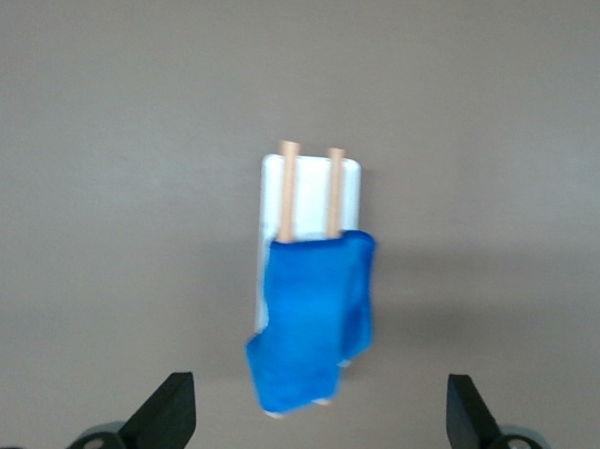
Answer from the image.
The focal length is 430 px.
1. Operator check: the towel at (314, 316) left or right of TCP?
left
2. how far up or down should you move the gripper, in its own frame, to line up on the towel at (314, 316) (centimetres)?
down 2.8cm
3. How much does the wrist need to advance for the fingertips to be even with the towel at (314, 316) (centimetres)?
approximately 21.9cm
